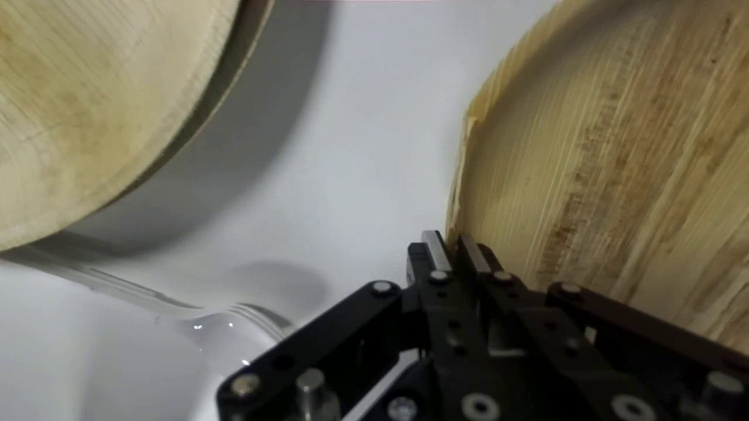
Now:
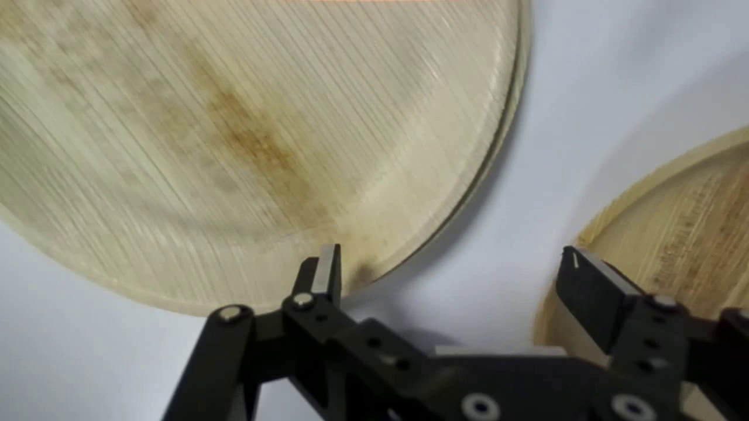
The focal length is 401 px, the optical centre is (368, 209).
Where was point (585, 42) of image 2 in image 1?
out of view
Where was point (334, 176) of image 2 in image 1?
[73, 40]
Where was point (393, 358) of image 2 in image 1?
on the gripper
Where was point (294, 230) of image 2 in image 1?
[37, 132]
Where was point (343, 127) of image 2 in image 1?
out of view
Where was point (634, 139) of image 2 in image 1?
out of view
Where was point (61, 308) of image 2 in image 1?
out of view
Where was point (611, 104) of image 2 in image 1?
out of view
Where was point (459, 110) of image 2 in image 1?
out of view
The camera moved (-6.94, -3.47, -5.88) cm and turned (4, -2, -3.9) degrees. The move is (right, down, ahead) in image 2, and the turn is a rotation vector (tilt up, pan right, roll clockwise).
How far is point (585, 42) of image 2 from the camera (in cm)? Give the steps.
Match in image 1: out of view, so can't triangulate
Depth by eye ≈ 18.7 cm
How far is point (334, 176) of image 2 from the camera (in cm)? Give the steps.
Match in image 1: (73, 40)
Lens distortion: small
Without the rotation = (73, 40) rotated by (-4, 2, 3.9) degrees = (112, 58)
Disparity in x = 112 − 334 = -222 px
Pixels from centre = 112 − 368 = -256 px
Depth = (focal length × move right − pixels from centre × move ahead) ÷ disparity = (401 × (-6.94) − (-256) × (-5.88)) ÷ (-222) = (-2782.94 − 1505.28) ÷ (-222) = -4288.22 ÷ (-222) = 19.3 cm
